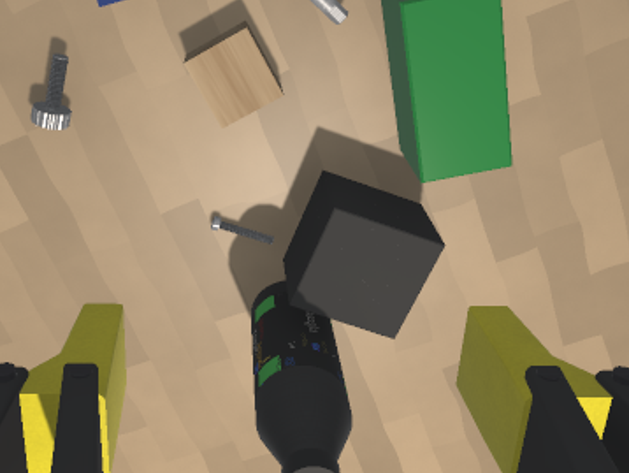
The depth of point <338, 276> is 44.9 centimeters.
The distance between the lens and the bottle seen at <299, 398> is 41.0 centimeters.
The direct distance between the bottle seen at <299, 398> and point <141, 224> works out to 16.3 centimeters.
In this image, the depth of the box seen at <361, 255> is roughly 44.5 centimeters.
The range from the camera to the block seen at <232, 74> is 42.7 centimeters.
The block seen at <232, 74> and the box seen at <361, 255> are 13.0 centimeters apart.
